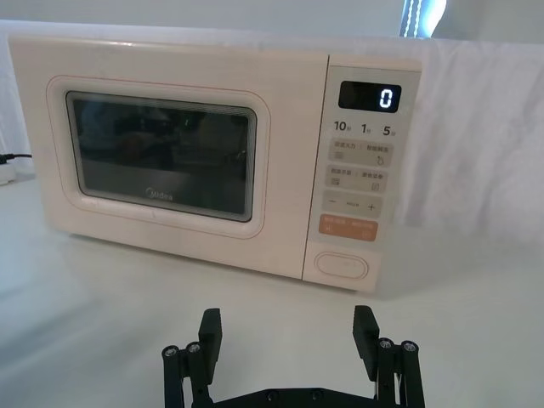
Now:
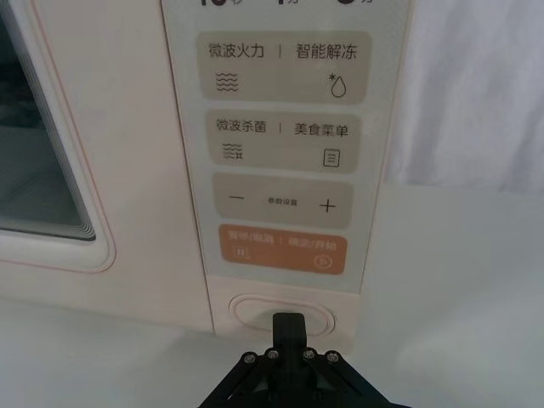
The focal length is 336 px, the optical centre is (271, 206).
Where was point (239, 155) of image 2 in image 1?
[337, 183]
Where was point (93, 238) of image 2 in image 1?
[248, 220]
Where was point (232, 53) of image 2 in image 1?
[343, 146]
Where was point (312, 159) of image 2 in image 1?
[367, 186]
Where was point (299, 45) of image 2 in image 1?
[368, 145]
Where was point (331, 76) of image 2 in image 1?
[378, 157]
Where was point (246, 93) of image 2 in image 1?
[345, 160]
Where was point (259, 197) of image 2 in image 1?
[342, 202]
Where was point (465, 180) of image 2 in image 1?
[445, 229]
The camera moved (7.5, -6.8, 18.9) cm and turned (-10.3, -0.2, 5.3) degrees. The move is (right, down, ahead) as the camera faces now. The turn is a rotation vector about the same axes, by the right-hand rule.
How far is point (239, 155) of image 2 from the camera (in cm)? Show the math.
Match in image 1: (337, 183)
Lens distortion: small
Without the rotation = (337, 183) rotated by (10.3, 0.2, -5.3) degrees = (335, 115)
Shift in x = 335 - 239 = 96 px
Pixels from centre = 335 - 271 = 64 px
Depth = (focal length × move right - pixels from centre × move ahead) / shift = (336 × 7.5 - 64 × 18.9) / 96 = (2520 - 1209.6) / 96 = 1310.4 / 96 = 13.7 cm
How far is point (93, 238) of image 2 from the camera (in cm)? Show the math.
Match in image 1: (248, 220)
Lens distortion: small
Without the rotation = (248, 220) rotated by (10.3, 0.2, -5.3) degrees = (248, 161)
Shift in x = 248 - 93 = 155 px
Pixels from centre = 248 - 271 = -23 px
Depth = (focal length × move right - pixels from centre × move ahead) / shift = (336 × 7.5 - (-23) × 18.9) / 155 = (2520 - (-434.7)) / 155 = 2954.7 / 155 = 19.1 cm
